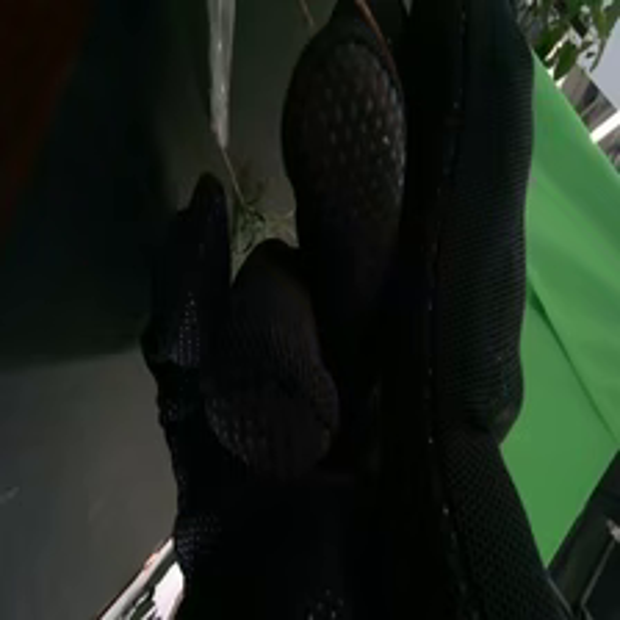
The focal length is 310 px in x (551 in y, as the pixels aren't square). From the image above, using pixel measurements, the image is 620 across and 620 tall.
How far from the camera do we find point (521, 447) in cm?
124.6

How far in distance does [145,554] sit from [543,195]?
1276 mm

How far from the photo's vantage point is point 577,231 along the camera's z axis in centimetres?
106.3

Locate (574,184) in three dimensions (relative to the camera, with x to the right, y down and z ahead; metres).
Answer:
(0.879, -0.235, 1.043)

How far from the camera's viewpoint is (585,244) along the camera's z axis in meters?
1.068

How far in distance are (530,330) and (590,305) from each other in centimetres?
18.7

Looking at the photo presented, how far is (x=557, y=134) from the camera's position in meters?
1.027

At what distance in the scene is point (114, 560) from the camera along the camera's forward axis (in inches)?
7.39

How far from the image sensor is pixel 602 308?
109.2cm

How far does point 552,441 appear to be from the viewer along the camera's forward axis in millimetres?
1200

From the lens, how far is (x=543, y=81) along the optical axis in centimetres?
101.7

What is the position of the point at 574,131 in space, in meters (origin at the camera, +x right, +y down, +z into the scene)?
(0.861, -0.328, 1.022)

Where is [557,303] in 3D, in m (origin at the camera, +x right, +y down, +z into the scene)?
(0.875, -0.010, 1.109)

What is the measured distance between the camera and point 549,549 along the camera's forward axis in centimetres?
129.4
